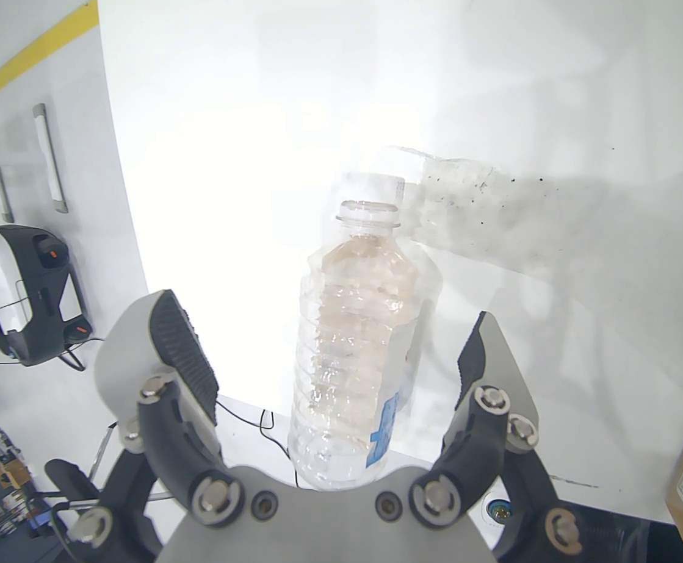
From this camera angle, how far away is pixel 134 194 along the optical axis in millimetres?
248

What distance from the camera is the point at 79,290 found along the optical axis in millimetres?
1416

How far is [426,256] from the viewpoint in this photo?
0.171m

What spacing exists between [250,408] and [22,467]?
439.4 centimetres

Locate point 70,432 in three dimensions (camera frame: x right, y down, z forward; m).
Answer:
(-2.105, 1.165, 1.988)

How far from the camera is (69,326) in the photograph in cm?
139.8

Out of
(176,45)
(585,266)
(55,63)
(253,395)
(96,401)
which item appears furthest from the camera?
(96,401)

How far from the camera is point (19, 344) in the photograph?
3.916 feet

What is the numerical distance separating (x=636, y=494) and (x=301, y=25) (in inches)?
13.40

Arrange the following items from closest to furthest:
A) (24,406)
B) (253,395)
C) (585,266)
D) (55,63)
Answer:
(585,266) → (253,395) → (55,63) → (24,406)

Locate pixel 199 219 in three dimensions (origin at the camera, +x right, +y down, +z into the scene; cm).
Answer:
(-11.3, -4.9, 22.8)

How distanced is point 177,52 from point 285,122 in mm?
100

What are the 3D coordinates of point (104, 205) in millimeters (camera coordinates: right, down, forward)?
(-1015, -330, 1191)

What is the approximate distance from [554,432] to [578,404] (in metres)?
0.024

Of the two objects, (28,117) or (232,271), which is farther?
(28,117)

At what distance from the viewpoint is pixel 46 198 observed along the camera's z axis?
52.36 inches

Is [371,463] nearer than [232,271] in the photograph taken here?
Yes

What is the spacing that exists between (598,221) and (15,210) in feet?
7.828

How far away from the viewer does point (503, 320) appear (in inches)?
6.44

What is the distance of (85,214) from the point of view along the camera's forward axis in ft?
4.096

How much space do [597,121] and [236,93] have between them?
7.75 inches

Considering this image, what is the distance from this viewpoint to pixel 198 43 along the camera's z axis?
0.188 metres

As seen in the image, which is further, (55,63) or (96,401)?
(96,401)
